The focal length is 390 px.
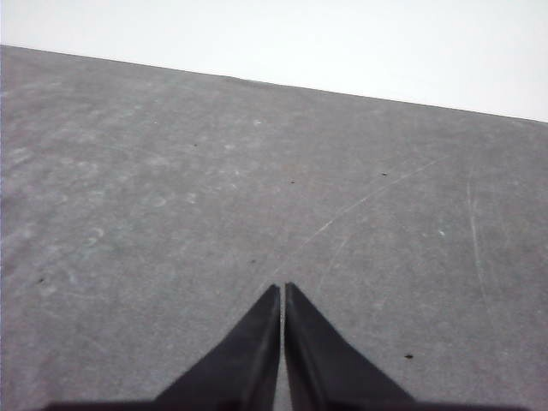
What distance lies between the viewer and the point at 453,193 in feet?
1.40

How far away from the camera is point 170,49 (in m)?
0.70

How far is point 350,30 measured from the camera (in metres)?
0.64

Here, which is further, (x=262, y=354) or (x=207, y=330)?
(x=207, y=330)

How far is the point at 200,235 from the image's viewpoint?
323 mm

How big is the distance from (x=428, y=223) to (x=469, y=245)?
4.0 centimetres

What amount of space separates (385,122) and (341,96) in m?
0.12

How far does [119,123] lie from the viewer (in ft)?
1.61

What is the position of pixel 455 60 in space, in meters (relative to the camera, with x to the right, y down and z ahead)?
(0.289, -0.239, 0.646)

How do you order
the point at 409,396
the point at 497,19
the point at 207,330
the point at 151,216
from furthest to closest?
the point at 497,19 > the point at 151,216 > the point at 207,330 > the point at 409,396

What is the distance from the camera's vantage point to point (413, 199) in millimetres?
406

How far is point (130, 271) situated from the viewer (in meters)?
0.28

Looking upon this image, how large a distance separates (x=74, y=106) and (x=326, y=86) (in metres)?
0.41

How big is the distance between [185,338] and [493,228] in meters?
0.30

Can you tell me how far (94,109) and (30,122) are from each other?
0.08 metres

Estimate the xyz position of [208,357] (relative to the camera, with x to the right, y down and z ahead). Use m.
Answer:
(-0.015, 0.032, 0.080)

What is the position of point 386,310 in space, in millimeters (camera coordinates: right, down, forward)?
(74, 75, 275)

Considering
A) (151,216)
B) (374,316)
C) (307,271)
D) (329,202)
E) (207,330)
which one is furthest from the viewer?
(329,202)

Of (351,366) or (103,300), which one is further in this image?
(103,300)

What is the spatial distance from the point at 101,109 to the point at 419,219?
0.43m

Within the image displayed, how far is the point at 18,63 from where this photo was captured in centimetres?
64.6

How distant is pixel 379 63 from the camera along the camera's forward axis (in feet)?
2.18

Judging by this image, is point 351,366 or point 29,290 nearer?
point 351,366
